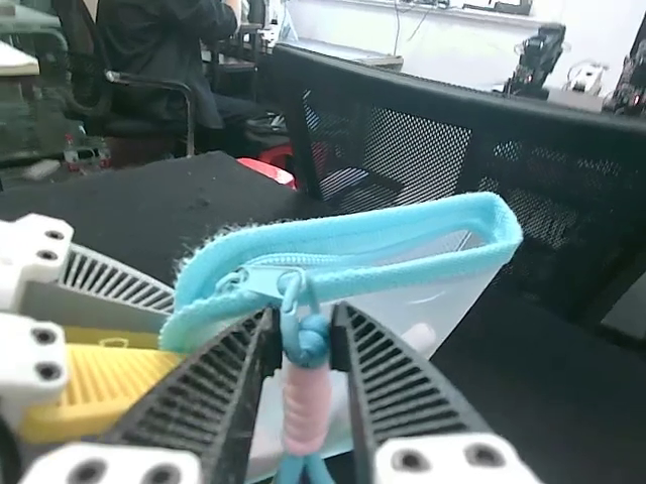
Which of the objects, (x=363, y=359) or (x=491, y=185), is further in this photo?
(x=491, y=185)

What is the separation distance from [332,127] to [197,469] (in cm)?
51.7

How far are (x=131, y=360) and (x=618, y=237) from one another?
448mm

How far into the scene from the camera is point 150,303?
0.16 m

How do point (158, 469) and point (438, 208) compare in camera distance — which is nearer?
point (158, 469)

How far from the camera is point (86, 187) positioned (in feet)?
1.93

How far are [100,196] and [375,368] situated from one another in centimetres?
55.2

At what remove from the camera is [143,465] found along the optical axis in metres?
0.07

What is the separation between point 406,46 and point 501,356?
7.742 ft

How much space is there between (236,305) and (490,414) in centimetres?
27.7

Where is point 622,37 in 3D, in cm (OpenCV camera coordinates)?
(115.6, -75.4, 172.9)

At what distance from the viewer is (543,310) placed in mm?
463

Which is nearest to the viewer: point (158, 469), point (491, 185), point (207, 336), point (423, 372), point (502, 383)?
point (158, 469)

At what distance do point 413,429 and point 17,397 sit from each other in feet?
0.28

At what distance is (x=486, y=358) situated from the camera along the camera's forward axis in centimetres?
39.4

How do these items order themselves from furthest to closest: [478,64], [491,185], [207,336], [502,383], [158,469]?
[478,64] > [491,185] > [502,383] > [207,336] > [158,469]

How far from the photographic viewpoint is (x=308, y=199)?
2.055 feet

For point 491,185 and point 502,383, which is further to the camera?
point 491,185

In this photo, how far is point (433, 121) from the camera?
45.8 cm

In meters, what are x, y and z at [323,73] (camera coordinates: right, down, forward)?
(0.007, -0.183, 0.512)

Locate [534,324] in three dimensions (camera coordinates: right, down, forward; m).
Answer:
(0.209, 0.084, 0.441)

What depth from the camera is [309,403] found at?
14.8 cm

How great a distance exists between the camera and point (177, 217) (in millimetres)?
546
